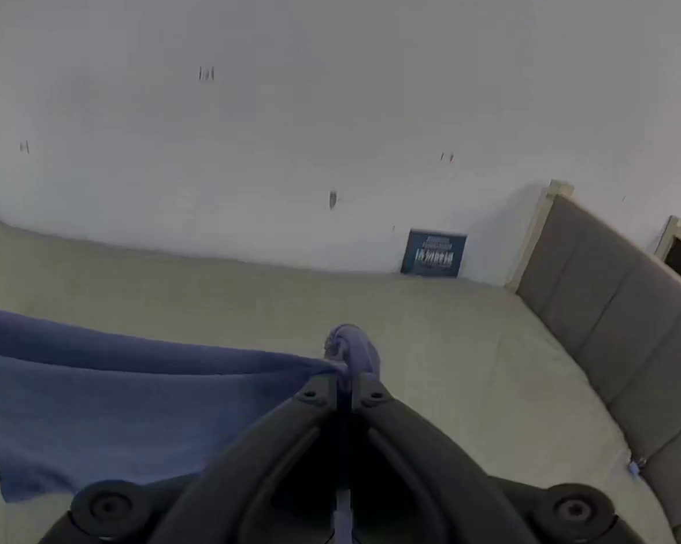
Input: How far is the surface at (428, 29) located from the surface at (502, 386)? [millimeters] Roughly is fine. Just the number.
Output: 776
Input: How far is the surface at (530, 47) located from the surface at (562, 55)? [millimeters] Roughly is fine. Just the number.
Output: 111
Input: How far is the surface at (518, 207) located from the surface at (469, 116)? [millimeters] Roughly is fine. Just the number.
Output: 316
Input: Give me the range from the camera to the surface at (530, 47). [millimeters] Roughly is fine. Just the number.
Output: 601
